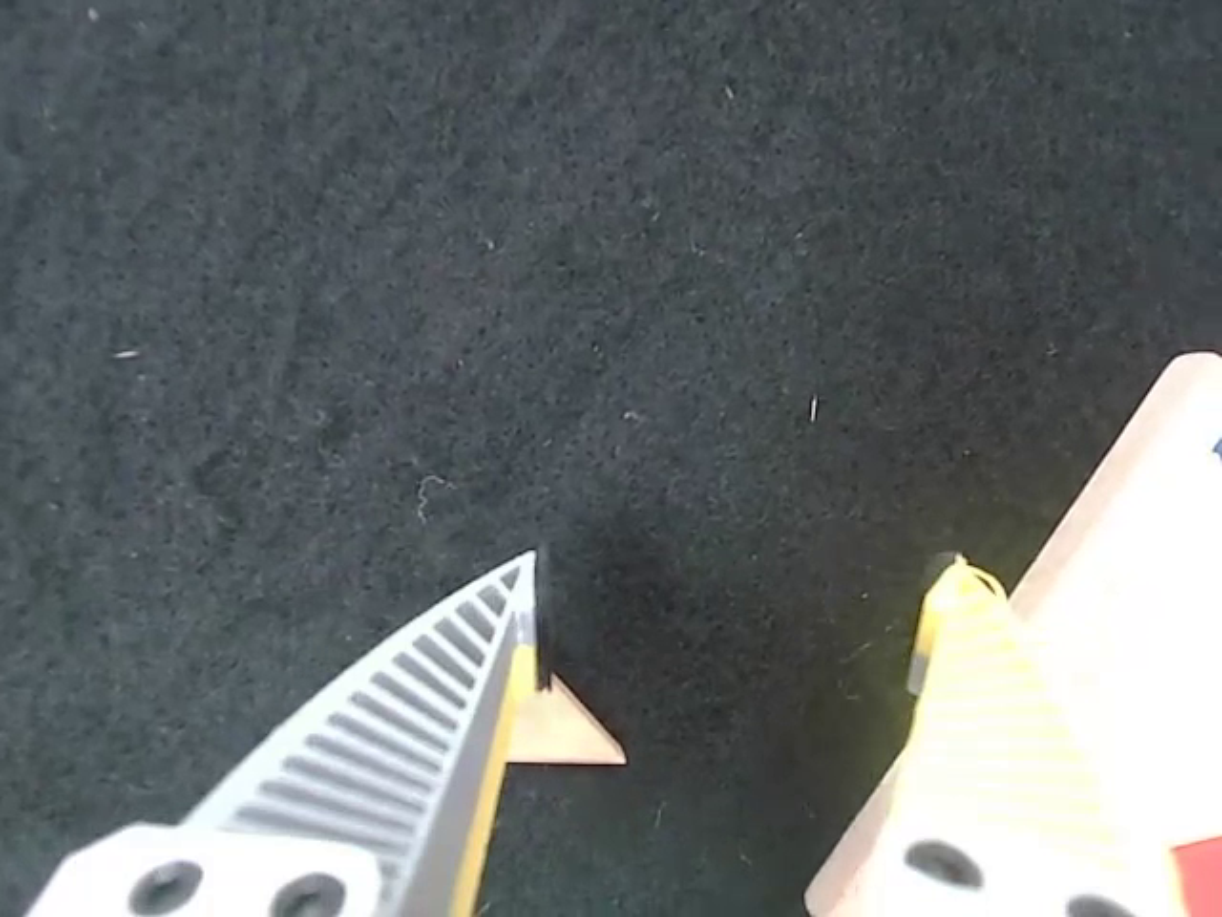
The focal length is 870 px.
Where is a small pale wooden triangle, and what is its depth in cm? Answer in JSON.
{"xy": [569, 728], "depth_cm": 14.5}
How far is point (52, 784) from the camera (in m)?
0.139
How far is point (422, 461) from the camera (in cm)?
14.4
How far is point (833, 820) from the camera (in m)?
0.154
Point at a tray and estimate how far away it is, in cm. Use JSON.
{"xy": [1146, 554], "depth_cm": 15.5}
